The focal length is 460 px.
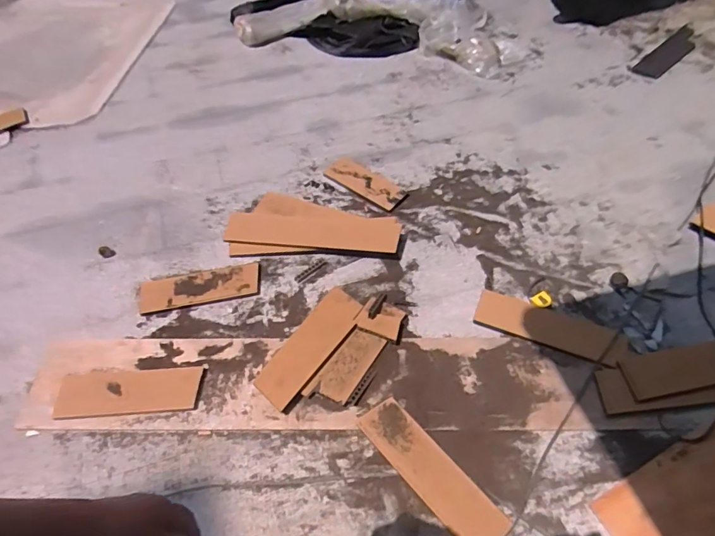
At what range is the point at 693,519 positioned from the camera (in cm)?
129.9

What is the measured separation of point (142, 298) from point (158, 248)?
10.00 inches

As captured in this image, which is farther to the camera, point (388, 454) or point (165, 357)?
point (165, 357)

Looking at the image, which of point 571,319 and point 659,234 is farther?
point 659,234

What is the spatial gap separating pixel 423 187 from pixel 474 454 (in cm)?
120.6

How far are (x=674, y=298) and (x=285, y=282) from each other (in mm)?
1489

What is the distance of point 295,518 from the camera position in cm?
133.1

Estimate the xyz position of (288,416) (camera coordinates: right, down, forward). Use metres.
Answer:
(-0.223, 0.483, 1.508)

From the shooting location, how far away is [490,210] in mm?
2073

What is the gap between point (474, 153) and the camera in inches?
90.12

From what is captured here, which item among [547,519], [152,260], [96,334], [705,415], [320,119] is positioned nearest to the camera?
[547,519]

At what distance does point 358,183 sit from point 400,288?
61.7 centimetres

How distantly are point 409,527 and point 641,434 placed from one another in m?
0.787

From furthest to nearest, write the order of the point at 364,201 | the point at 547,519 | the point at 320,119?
the point at 320,119 > the point at 364,201 > the point at 547,519

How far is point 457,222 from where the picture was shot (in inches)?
80.45

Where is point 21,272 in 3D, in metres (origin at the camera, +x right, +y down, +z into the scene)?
(-1.304, 0.018, 1.802)

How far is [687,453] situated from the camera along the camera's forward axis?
1.407 metres

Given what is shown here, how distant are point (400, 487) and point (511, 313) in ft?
2.448

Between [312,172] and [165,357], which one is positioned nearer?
[165,357]

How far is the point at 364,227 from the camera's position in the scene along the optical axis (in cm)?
197.0

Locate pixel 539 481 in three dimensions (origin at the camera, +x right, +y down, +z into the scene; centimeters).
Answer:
(54.3, 63.7, 138.4)

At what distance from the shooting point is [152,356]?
163.8 cm

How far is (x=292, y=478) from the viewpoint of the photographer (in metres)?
1.404
